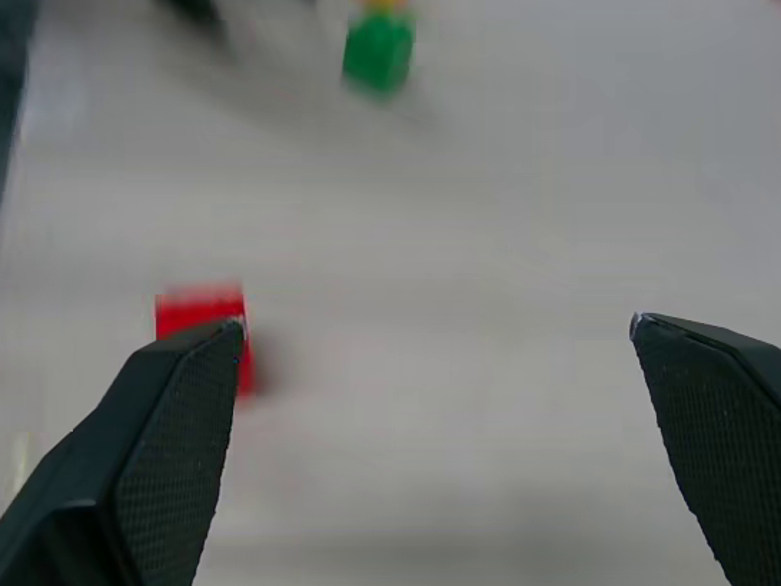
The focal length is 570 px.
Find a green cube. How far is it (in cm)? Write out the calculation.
Pixel: (379, 43)
Edge pixels: (371, 89), (385, 11)
Size in the image = √((385 − 371)² + (89 − 11)²) = 79 px
Physical size ≈ 4.6 cm
Depth = focal length × physical size ÷ size in the image = 570 × 4.6 ÷ 79 = 33.2 cm
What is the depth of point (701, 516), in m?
0.08
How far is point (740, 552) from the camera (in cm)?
7.1
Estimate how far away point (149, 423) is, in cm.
6.3
